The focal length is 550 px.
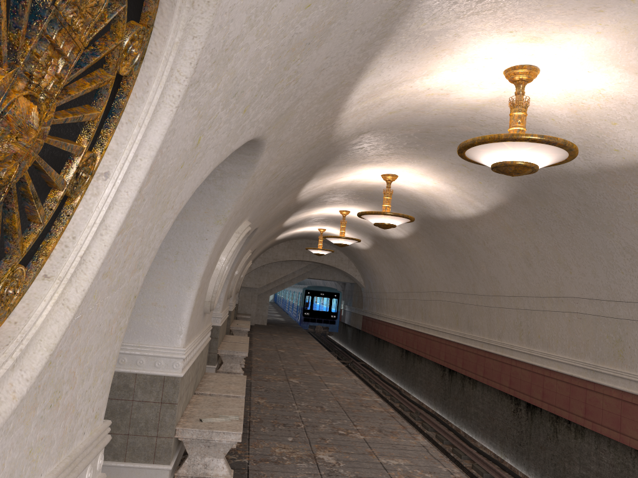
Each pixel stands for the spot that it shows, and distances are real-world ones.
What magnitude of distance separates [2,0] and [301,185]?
312 inches

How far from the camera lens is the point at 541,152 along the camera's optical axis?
455cm

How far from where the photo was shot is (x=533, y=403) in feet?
31.5

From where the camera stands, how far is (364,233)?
17.4m

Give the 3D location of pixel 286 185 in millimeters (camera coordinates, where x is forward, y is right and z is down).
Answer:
(7343, -435, -716)

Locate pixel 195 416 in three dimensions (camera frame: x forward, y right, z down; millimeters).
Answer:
(5506, -1232, 1773)

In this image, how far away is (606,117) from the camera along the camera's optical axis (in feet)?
17.6

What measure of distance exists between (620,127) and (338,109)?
112 inches

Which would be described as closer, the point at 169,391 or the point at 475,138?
the point at 475,138

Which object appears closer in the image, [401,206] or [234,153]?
[234,153]

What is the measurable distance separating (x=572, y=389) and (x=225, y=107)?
8.07m

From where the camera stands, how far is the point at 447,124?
21.7 ft

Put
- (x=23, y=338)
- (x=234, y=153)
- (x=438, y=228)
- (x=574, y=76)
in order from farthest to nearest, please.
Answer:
(x=438, y=228) → (x=574, y=76) → (x=234, y=153) → (x=23, y=338)

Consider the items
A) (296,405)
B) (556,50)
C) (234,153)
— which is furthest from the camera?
(296,405)

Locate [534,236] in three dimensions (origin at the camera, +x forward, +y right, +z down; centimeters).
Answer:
(875, 341, -3)

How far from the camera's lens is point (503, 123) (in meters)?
6.30

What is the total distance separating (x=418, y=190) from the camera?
10.4m

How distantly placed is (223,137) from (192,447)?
3548 millimetres

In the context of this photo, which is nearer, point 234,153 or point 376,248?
point 234,153

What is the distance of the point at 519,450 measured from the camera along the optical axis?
32.9 ft

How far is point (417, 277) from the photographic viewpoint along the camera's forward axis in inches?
631

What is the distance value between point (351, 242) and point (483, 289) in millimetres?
3828

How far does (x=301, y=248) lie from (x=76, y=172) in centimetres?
2275
